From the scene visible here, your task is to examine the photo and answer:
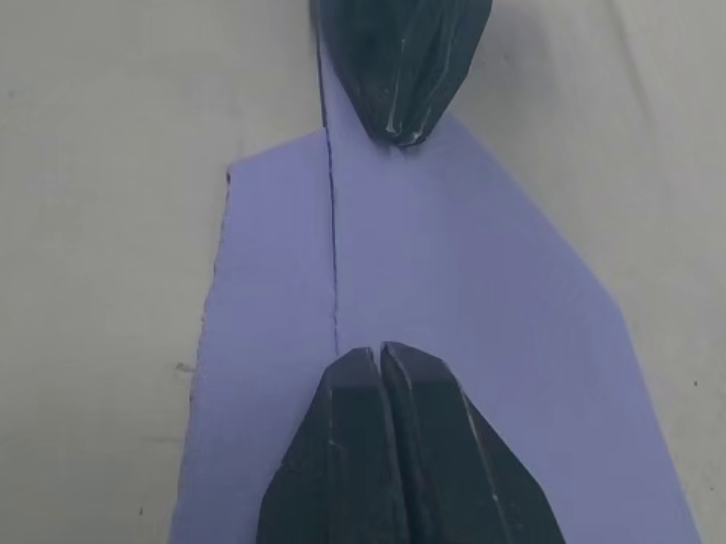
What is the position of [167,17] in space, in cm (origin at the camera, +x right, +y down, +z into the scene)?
(-3.9, -5.1, 11.8)

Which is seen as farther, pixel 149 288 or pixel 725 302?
pixel 725 302

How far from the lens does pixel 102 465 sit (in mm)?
78

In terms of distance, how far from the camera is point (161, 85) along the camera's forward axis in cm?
11.1

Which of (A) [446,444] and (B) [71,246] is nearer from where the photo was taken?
(A) [446,444]

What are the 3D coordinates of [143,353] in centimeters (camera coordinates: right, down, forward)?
(-3.3, 1.2, 8.7)

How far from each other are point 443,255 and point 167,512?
68mm

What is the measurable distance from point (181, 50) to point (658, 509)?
12.6 cm

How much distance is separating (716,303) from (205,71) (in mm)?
139

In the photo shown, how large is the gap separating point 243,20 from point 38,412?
9.0 cm

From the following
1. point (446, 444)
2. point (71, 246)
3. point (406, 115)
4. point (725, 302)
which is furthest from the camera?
point (725, 302)

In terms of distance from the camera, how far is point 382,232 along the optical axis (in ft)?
0.371

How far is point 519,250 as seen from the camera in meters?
0.129

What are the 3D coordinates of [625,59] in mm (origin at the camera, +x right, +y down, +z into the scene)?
(85, -69, 200)

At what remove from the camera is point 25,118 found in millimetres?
96

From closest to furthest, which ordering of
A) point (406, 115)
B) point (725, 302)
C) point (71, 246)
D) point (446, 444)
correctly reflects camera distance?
point (446, 444)
point (71, 246)
point (406, 115)
point (725, 302)

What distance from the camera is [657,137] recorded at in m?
0.187

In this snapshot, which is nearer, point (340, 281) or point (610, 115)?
point (340, 281)

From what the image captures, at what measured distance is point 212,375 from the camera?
0.088 metres

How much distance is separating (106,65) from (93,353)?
0.055 m

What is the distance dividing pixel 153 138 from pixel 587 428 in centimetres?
9.7

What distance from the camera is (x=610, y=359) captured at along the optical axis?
12.4 cm

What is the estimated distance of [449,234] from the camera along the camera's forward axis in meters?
0.121
